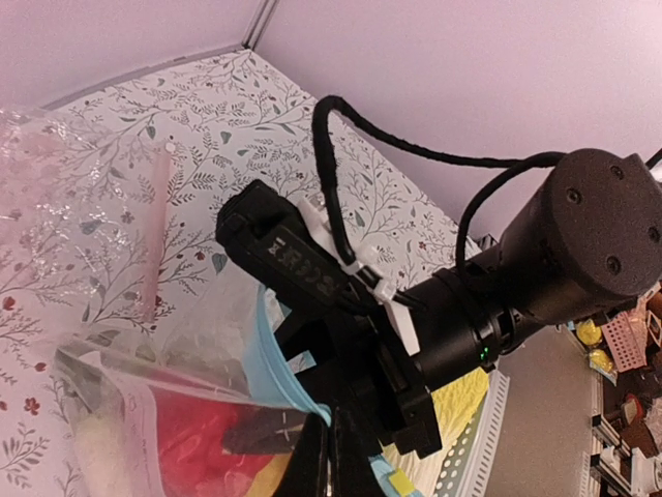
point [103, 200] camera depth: 0.363 metres.
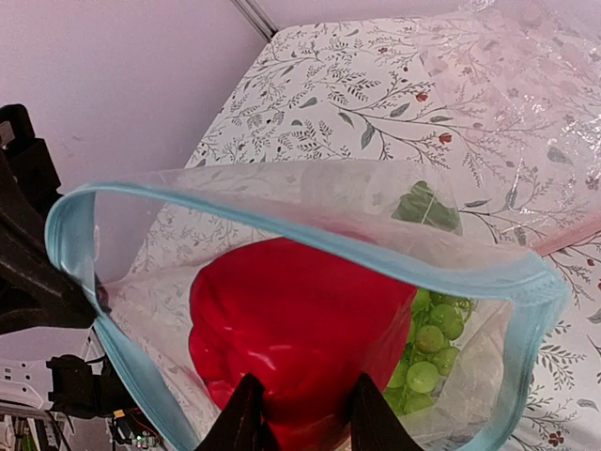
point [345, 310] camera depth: 0.091 metres.
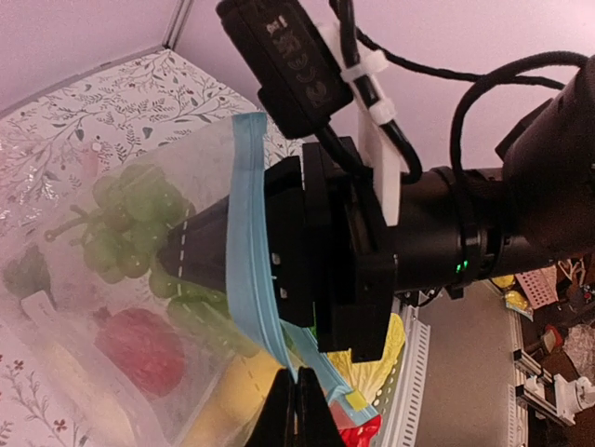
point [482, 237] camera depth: 0.116 metres.
